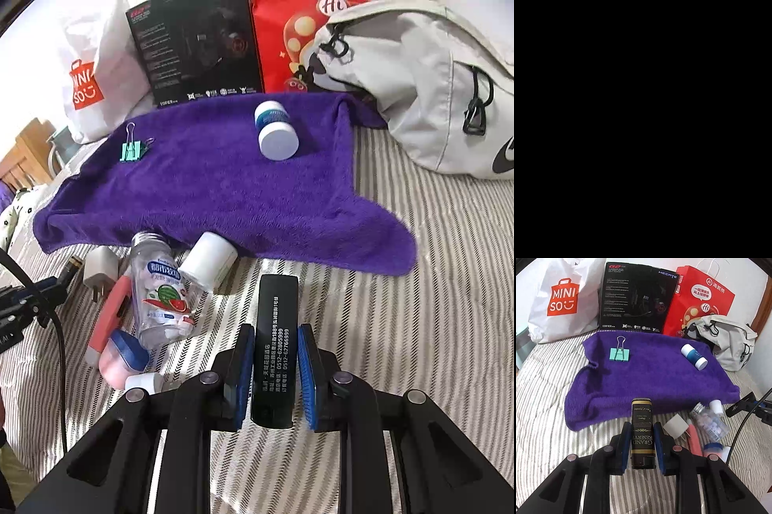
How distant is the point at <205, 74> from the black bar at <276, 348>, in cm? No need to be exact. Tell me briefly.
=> About 40 cm, straight-line.
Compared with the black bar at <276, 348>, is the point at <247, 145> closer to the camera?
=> No
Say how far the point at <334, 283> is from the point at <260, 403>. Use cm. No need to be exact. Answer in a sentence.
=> That's roughly 9 cm.
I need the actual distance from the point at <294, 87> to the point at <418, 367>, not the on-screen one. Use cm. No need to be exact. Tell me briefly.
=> About 35 cm, straight-line.
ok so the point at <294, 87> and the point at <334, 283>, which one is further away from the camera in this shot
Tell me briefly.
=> The point at <294, 87>, I'd say.
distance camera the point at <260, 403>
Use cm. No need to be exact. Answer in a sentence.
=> The depth is 9 cm.
